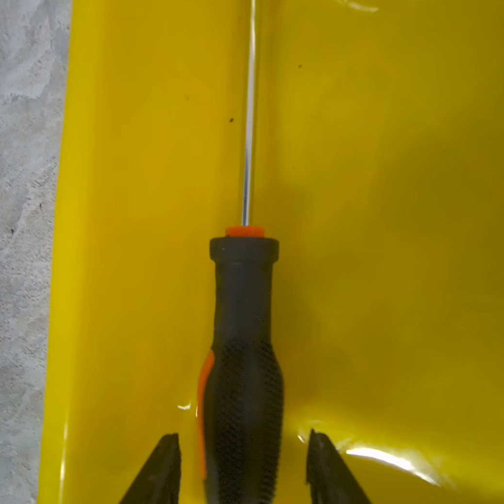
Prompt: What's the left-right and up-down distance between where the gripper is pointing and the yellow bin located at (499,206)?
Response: right: 0.082 m and up: 0.054 m

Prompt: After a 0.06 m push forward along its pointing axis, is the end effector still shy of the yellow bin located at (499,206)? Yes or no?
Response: no

